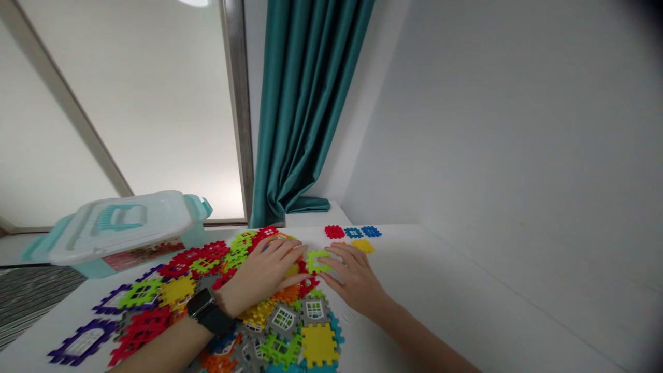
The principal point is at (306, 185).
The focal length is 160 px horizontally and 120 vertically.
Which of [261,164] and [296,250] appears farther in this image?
[261,164]

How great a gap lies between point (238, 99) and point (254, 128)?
178 mm

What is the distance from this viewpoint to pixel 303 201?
4.021ft

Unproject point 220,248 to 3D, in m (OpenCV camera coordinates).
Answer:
(-0.223, 0.216, 0.418)

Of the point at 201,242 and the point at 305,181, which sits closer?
the point at 201,242

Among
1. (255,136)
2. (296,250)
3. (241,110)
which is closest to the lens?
(296,250)

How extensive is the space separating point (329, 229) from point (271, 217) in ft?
2.545

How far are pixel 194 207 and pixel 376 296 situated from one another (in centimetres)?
46.6

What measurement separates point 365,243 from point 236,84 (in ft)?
3.319

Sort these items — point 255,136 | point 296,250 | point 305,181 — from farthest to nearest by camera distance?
point 305,181 → point 255,136 → point 296,250

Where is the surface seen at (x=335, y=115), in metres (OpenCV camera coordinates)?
(0.134, -0.433, 0.748)

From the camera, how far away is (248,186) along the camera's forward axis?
3.659 feet

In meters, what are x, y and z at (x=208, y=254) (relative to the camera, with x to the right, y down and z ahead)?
(-0.239, 0.220, 0.393)

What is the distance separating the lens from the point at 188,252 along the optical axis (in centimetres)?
40.1

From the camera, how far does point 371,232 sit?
0.536m

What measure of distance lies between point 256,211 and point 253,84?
903 mm

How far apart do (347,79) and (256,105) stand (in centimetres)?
44.7

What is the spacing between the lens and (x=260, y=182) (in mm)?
927

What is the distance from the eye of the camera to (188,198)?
459 mm

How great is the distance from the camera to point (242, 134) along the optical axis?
892 mm

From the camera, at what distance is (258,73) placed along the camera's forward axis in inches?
29.23

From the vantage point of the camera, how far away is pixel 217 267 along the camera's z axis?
36.6cm

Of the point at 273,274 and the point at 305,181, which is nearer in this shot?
the point at 273,274
